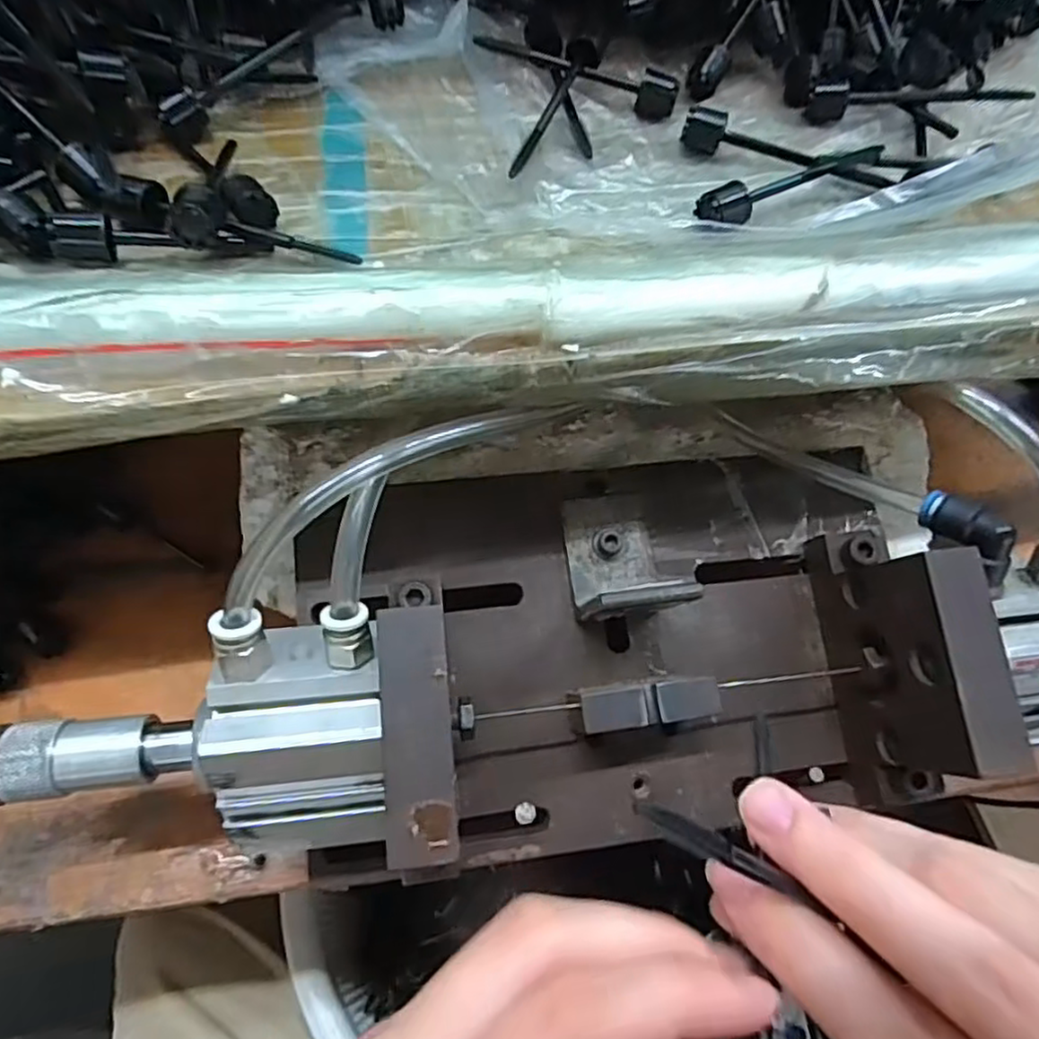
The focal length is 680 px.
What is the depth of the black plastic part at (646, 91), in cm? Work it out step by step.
Edge pixels: (473, 35), (666, 118)
Physical size ≈ 8.8 cm
Size in the image = √((666 − 473)² + (118 − 35)²) = 210 px
Depth = focal length × physical size / size in the image = 680 × 8.8 / 210 = 28.5 cm
